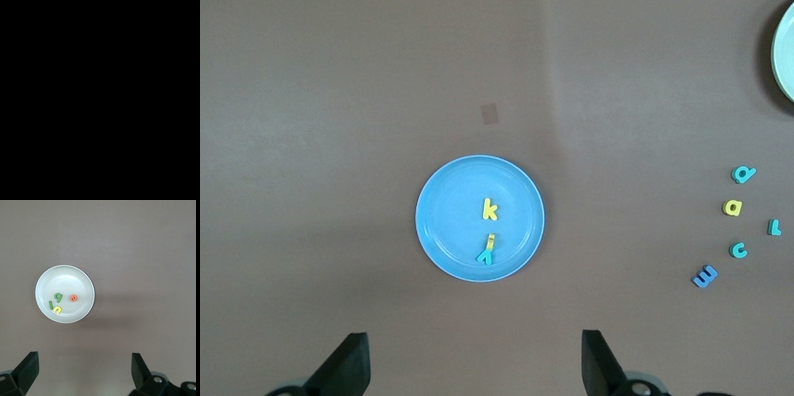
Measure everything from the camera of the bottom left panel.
Exceeds 10 centimetres in width: the beige plate seen at x=63, y=277?
yes

Where along the depth axis is the beige plate seen at x=63, y=277, counting from the camera, in cm? Round it. Spell it out.
fifty-four centimetres

